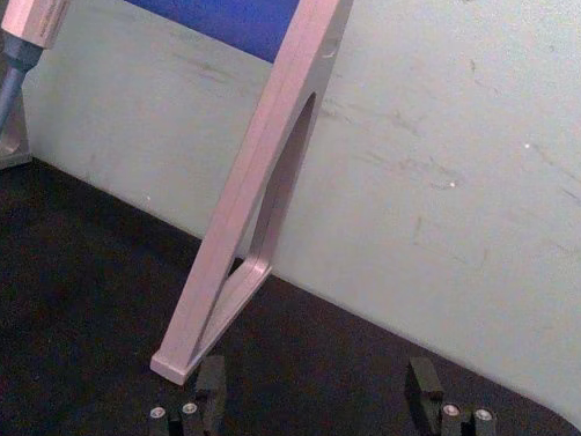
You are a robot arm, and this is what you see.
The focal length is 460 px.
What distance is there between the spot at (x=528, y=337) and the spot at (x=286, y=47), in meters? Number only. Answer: 0.335
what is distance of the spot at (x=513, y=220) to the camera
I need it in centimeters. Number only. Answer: 38.0
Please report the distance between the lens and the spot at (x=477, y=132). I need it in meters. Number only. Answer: 0.366
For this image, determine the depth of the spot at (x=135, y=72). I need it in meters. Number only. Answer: 0.434
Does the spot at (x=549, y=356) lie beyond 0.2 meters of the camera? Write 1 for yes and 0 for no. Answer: 1
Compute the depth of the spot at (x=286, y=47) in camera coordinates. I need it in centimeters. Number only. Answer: 25.4
